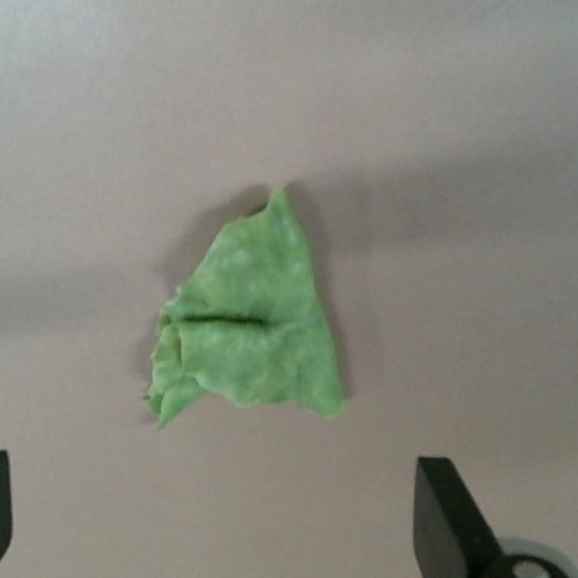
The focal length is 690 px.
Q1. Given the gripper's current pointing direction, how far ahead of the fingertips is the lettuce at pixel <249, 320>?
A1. I'd say 5.7 in.

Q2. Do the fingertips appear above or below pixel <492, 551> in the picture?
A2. The fingertips appear above pixel <492, 551> in the picture.

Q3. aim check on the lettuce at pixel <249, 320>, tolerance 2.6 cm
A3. Yes.

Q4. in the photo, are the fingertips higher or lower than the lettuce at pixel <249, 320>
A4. The fingertips are lower in the photo.

